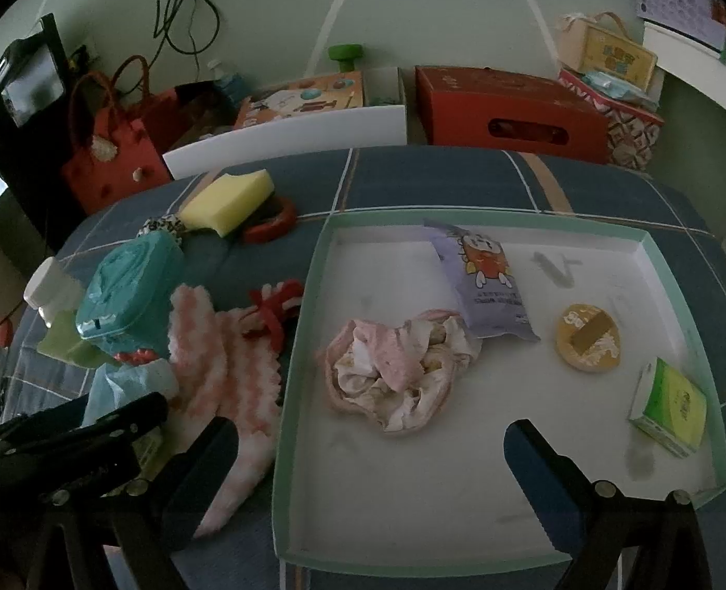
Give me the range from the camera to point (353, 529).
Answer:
Along the camera's viewing axis, point (353, 529) is 136 mm out.
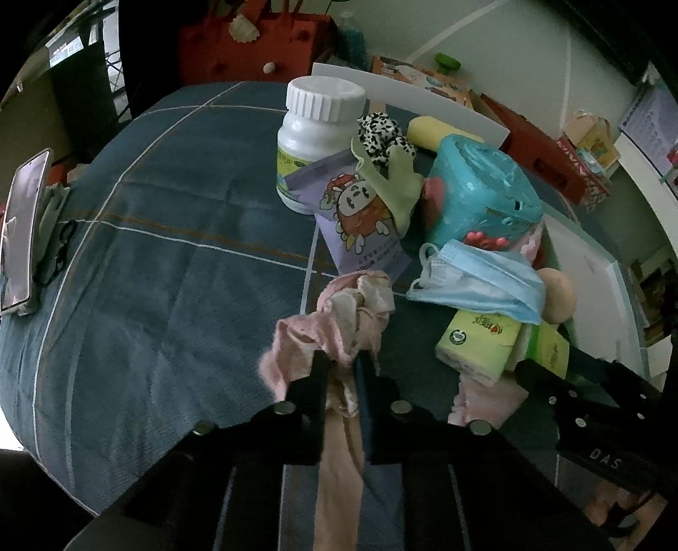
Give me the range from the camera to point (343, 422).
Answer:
Along the camera's viewing axis, point (343, 422) is 135 mm out.
